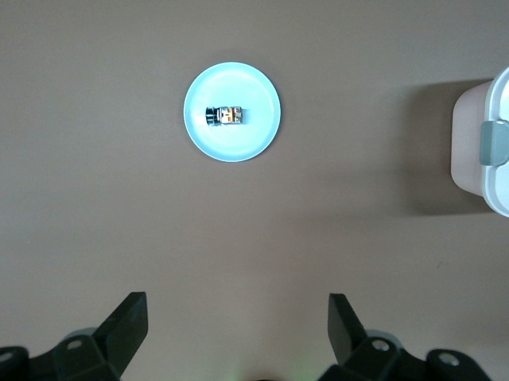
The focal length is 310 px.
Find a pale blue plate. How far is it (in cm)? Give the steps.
Position in the image: (258, 87)
Opposite edges: (232, 62), (232, 162)
Apparent size = 162 - 62 = 100 px
Actual size ≈ 18.7 cm
Depth = focal length * actual size / apparent size = 310 * 18.7 / 100 = 58.0 cm
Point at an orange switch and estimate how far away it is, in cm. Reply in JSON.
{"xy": [227, 116], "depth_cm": 58.2}
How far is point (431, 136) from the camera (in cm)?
59.4
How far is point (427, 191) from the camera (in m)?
0.613
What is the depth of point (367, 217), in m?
0.627
